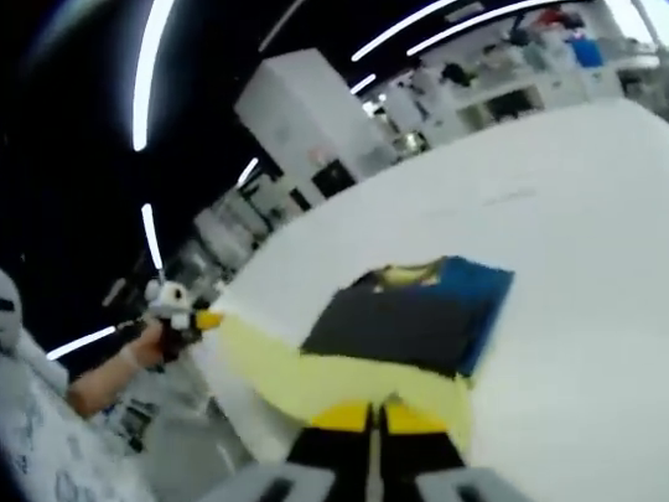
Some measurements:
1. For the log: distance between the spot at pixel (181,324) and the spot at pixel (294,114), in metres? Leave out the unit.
2.993
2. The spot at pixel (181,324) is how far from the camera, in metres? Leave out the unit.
0.368
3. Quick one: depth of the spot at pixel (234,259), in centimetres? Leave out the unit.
591.8
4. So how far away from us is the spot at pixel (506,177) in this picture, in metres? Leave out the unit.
0.461
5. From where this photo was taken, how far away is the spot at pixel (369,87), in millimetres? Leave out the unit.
5391
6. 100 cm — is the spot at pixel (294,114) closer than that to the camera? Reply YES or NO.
NO
